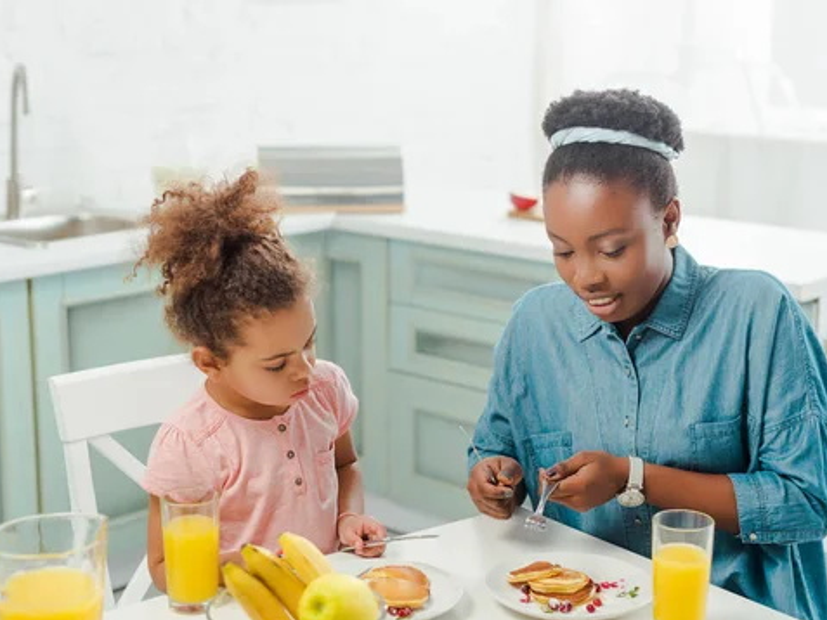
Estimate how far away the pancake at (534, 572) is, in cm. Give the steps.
Edges: (508, 583), (560, 565)
Physical span ≈ 5.7 cm
Span in pixels = √((560 − 508)² + (583 − 565)²) = 55 px
Focal length ≈ 1370 px
Depth = focal length × physical span / span in pixels = 1370 × 5.7 / 55 = 142.0 cm
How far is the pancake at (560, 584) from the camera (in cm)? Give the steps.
Edges: (529, 583), (591, 582)
Physical span ≈ 6.3 cm
Span in pixels = √((591 − 529)² + (583 − 582)²) = 62 px
Depth = focal length × physical span / span in pixels = 1370 × 6.3 / 62 = 139.2 cm
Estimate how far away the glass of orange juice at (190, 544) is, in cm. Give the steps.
Edges: (189, 502), (195, 609)
Physical span ≈ 10.4 cm
Span in pixels = √((195 − 189)² + (609 − 502)²) = 107 px
Depth = focal length × physical span / span in pixels = 1370 × 10.4 / 107 = 133.2 cm
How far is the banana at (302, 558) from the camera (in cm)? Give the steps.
Edges: (283, 533), (320, 576)
Physical span ≈ 5.1 cm
Span in pixels = √((320 − 283)² + (576 − 533)²) = 57 px
Depth = focal length × physical span / span in pixels = 1370 × 5.1 / 57 = 122.6 cm
